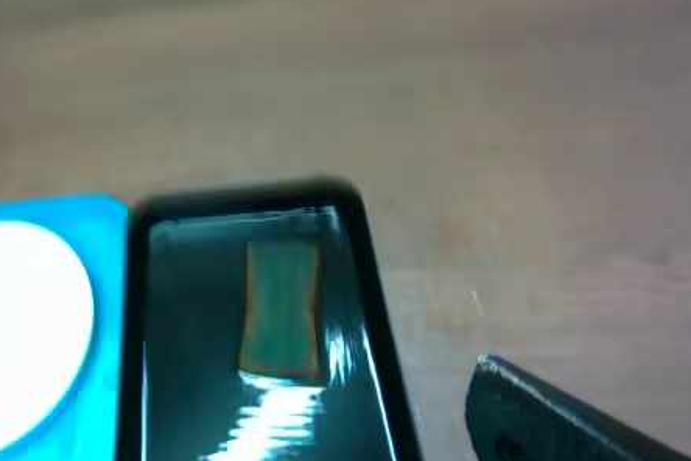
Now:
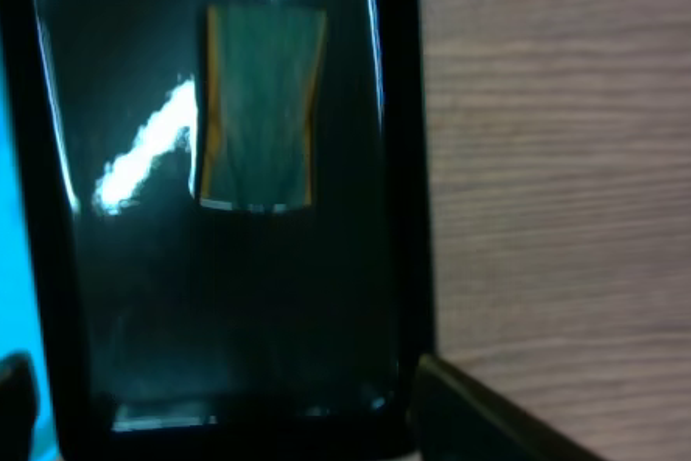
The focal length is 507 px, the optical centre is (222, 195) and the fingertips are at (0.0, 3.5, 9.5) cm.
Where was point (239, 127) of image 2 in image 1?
[265, 313]
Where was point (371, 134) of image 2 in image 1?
[357, 323]
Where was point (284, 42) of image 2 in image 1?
[290, 256]
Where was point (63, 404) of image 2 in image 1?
out of view
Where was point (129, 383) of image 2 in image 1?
out of view
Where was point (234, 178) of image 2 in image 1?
[261, 343]
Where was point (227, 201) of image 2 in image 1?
[257, 366]
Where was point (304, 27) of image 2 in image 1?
[304, 251]
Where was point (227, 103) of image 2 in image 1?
[258, 298]
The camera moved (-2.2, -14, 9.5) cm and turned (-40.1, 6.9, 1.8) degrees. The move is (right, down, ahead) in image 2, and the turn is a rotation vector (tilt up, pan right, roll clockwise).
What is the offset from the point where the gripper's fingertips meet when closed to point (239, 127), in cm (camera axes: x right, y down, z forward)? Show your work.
Same point in image 1: (265, 313)
Lens distortion: small
Corrected for the turn = (265, 313) rotated by (40.1, -6.9, -1.8) degrees = (200, -64)
Disparity in y = -64 - 127 = -191 px
Pixels from centre = -64 - 195 = -259 px
Depth = (focal length * move down - pixels from centre * move ahead) / disparity = (507 * (-14) - (-259) * 9.5) / (-191) = (-7098 - (-2460.5)) / (-191) = -4637.5 / (-191) = 24.3 cm
Right of the camera = (x - centre x) * depth / focal length = (239 - 222) * 24.3 / 507 = 0.8 cm
Down from the camera = (y - centre y) * depth / focal length = (127 - 195) * 24.3 / 507 = -3.3 cm
Offset = (right, down, depth) - fingertips = (0.8, -3.3, 24.3) - (0.0, 3.5, 9.5) = (0.8, -6.8, 14.8) cm
Between the fingers? no
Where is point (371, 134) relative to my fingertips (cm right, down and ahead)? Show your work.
Same point in image 1: (357, 323)
Lens distortion: small
Corrected for the turn = (357, 323) rotated by (40.1, -6.9, -1.8) degrees = (297, -54)
Disparity in y = -54 - 134 = -188 px
Pixels from centre = -54 - 195 = -249 px
Depth = (focal length * move down - pixels from centre * move ahead) / disparity = (507 * (-14) - (-249) * 9.5) / (-188) = (-7098 - (-2365.5)) / (-188) = -4732.5 / (-188) = 25.2 cm
Right of the camera = (x - centre x) * depth / focal length = (371 - 222) * 25.2 / 507 = 7.4 cm
Down from the camera = (y - centre y) * depth / focal length = (134 - 195) * 25.2 / 507 = -3.0 cm
Offset = (right, down, depth) - fingertips = (7.4, -3.0, 25.2) - (0.0, 3.5, 9.5) = (7.4, -6.5, 15.7) cm
Between the fingers? no
